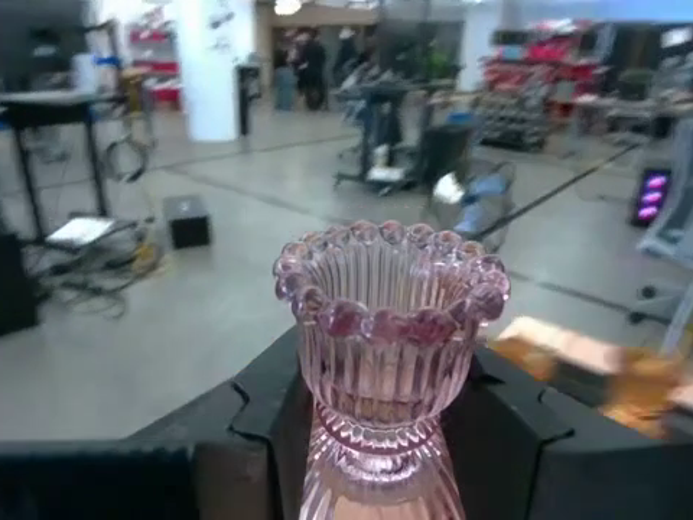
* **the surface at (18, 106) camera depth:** 245.5 centimeters
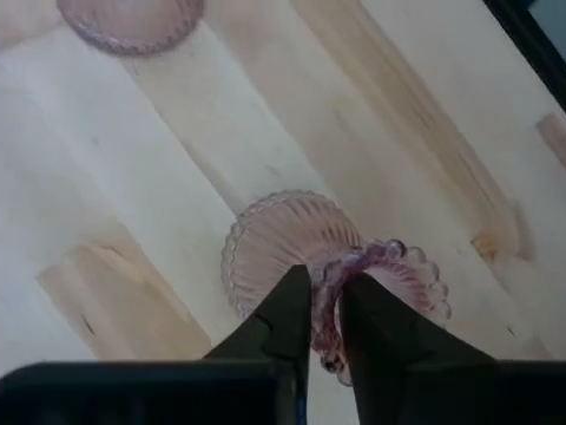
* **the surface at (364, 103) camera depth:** 18.9 centimeters
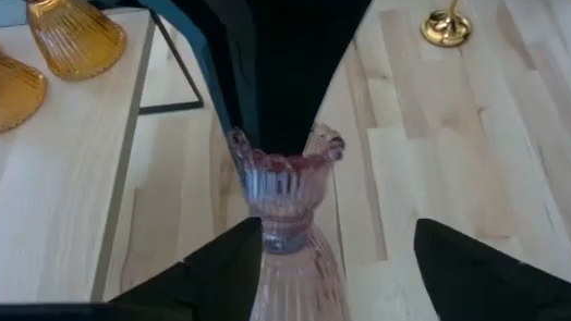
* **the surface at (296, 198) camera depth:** 11.6 centimeters
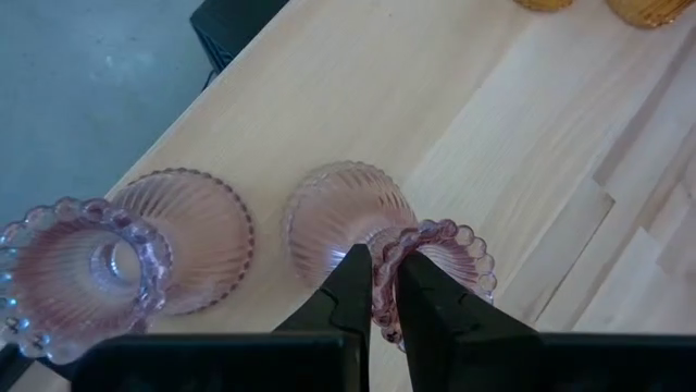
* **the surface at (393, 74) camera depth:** 19.2 centimeters
